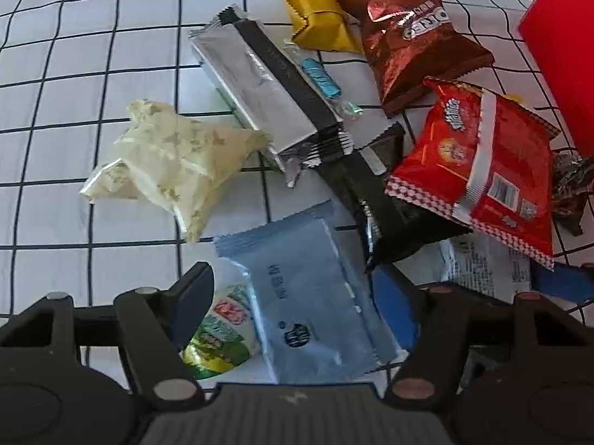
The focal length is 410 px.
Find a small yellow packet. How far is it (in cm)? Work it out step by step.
Pixel: (319, 23)
Edges: (292, 28), (346, 16)
Span in pixels = √((346 - 292)² + (28 - 16)²) = 55 px
Real span ≈ 3.7 cm
Depth = focal length × real span / span in pixels = 410 × 3.7 / 55 = 27.6 cm
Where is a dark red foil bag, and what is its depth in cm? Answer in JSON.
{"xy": [412, 40], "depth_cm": 23.3}
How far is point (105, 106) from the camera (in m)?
0.226
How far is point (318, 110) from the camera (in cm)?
21.9
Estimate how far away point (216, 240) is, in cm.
18.3
